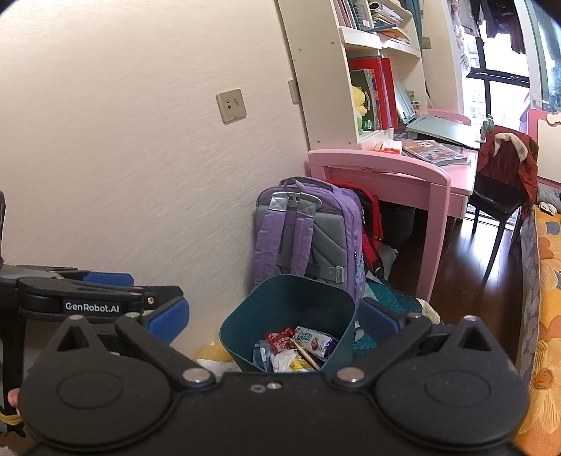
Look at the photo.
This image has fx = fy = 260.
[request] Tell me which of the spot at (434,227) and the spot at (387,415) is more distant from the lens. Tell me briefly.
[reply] The spot at (434,227) is the farther one.
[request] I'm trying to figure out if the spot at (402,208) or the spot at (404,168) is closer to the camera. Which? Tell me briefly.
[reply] The spot at (404,168) sits closer.
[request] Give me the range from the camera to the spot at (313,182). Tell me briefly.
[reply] The depth is 67.8 cm.
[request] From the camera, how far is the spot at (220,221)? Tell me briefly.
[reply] It's about 73.9 cm away.
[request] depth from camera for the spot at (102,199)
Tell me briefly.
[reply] 48.5 cm from the camera.
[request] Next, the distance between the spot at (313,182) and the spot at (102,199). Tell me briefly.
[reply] Close to 52.6 cm.
